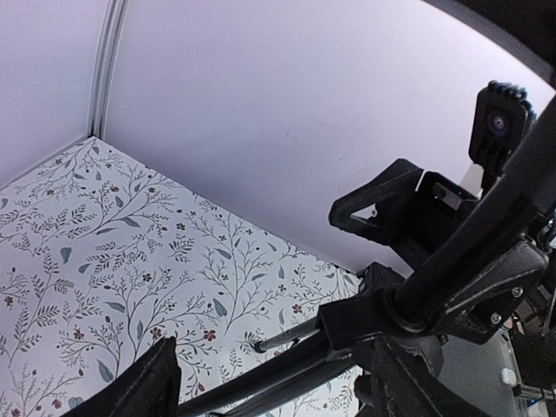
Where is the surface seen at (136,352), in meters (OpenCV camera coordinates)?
(-0.180, 0.184, 0.319)

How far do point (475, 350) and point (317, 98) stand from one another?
0.70m

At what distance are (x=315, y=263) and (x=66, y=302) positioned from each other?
45.2cm

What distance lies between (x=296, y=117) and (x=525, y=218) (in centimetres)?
47.3

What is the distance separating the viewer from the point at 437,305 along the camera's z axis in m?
0.10

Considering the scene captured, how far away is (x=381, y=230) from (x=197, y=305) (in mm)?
310

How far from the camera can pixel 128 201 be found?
1.629 feet

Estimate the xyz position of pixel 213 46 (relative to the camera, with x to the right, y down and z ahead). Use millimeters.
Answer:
(-116, -292, 472)

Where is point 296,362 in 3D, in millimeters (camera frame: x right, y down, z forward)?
(8, 70, 123)

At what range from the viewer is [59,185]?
0.44 metres

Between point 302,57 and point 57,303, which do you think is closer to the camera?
point 57,303

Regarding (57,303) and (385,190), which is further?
(57,303)

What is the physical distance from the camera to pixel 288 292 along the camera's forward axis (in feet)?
1.66

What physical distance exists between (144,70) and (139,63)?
0.80 inches

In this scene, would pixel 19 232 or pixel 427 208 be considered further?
pixel 19 232

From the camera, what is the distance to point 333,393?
386 millimetres

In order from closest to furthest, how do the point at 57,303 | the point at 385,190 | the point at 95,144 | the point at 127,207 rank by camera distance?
the point at 385,190
the point at 57,303
the point at 127,207
the point at 95,144

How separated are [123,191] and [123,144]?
0.600 ft

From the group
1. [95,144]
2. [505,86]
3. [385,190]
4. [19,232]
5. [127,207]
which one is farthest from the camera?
[95,144]

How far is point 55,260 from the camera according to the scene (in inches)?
13.68

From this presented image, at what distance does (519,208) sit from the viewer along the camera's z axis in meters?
0.07

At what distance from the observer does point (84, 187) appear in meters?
0.47

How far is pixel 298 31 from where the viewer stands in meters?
0.43
